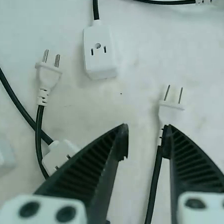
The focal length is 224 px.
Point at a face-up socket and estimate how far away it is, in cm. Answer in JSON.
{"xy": [99, 52], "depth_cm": 20.6}
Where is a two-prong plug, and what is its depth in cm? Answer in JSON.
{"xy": [172, 106], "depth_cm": 20.1}
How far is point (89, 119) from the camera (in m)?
0.207
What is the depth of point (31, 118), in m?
0.210
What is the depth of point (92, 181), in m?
0.089
